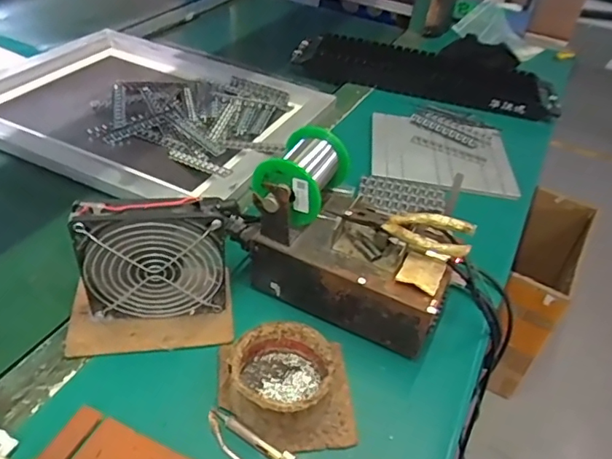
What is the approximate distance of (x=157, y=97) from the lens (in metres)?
0.800

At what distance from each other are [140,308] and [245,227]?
0.122m

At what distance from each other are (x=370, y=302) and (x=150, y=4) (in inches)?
44.33

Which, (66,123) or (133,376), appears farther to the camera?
(66,123)

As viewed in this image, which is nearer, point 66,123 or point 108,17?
point 66,123

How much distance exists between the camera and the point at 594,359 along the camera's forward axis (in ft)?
5.002

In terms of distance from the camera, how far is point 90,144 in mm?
719

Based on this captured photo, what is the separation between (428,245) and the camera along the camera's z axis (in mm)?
462

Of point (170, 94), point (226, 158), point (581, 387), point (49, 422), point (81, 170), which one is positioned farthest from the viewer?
point (581, 387)

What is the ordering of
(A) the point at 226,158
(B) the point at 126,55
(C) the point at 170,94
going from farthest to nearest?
(B) the point at 126,55
(C) the point at 170,94
(A) the point at 226,158

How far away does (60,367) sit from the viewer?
0.445m

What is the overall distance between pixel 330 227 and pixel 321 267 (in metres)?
0.047

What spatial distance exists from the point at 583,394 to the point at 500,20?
3.523ft

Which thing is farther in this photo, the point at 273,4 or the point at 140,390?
the point at 273,4

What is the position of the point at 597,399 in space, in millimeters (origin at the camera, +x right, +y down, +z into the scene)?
(843, 492, 1516)

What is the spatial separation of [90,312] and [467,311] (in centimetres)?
36.3

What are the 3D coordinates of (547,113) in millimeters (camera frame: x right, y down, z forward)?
(413, -199, 898)

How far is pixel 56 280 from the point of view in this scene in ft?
1.758

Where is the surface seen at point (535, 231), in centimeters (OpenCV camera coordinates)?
(61.7, 0.5, 141.3)

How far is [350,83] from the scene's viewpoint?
3.069 ft

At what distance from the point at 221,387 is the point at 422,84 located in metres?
0.704

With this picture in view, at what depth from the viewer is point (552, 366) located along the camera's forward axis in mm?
1514

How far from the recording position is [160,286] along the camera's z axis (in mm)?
463
